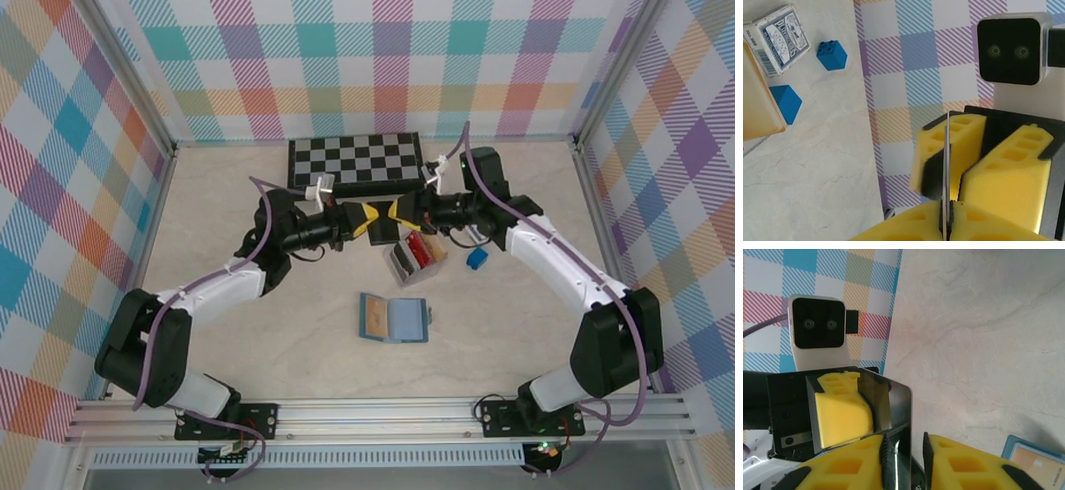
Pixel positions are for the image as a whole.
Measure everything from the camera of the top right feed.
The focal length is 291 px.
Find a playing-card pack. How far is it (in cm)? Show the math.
Position in the image: (777, 37)
Edges: (765, 14), (790, 65)
Apparent size = √((790 - 765)² + (65 - 14)²) = 57 px
Real size ≈ 6.6 cm
Depth = focal length · real size / apparent size = 291 · 6.6 / 57 = 33.7 cm
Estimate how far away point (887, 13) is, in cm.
71.3
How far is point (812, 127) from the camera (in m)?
0.442
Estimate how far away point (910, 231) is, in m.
0.070
